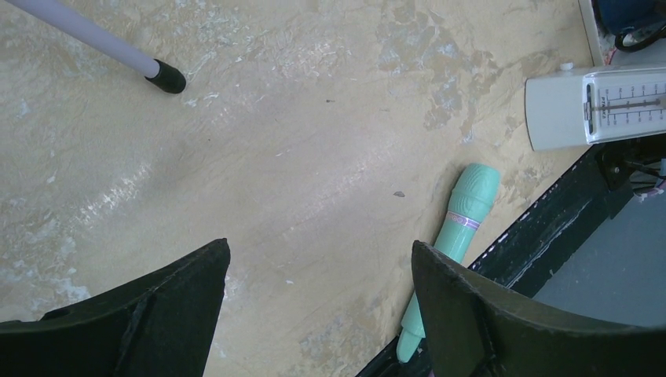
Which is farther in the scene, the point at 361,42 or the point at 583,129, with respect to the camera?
the point at 583,129

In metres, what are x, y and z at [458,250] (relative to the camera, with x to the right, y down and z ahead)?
(0.131, 0.064, 0.368)

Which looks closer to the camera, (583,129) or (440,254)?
(440,254)

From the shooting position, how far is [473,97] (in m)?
0.39

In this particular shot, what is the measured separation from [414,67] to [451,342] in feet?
1.03

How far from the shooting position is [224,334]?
0.31 meters

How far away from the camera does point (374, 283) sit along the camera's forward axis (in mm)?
370

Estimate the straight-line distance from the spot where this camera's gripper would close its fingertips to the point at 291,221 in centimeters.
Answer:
17.8

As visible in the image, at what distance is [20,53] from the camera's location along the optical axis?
0.755ft

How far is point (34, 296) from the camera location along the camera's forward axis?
0.25 meters

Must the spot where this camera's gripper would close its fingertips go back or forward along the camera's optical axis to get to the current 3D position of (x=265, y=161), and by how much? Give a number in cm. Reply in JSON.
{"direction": "forward", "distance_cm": 15.8}

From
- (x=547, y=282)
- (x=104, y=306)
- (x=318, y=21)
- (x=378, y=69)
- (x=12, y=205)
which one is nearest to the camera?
(x=104, y=306)

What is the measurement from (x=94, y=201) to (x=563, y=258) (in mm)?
570

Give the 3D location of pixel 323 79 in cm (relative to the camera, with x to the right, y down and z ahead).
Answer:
(-1.3, -10.5, 31.8)

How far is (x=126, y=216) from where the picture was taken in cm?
26.8

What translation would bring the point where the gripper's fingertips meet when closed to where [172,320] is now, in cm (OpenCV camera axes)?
(-3.9, 1.2, -5.4)

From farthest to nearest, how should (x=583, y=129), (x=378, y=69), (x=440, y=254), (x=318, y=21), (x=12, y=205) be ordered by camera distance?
(x=583, y=129)
(x=378, y=69)
(x=318, y=21)
(x=12, y=205)
(x=440, y=254)

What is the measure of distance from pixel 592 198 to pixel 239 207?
0.50 meters

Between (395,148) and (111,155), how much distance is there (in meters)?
0.26

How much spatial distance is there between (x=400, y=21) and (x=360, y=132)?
0.396 feet

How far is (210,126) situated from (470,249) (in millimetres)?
330

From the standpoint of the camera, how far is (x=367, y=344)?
377 mm

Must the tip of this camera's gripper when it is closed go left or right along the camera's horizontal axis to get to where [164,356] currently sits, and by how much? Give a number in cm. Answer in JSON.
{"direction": "left", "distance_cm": 3.9}

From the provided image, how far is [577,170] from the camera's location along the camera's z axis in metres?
0.48

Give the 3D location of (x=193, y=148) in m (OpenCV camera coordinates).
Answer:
(-0.121, -0.036, 0.281)

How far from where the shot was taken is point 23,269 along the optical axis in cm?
24.5

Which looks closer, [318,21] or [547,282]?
[318,21]
